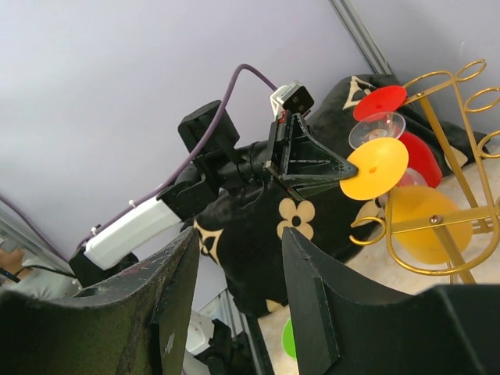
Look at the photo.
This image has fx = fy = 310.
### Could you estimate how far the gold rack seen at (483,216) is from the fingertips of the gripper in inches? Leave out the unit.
7.7

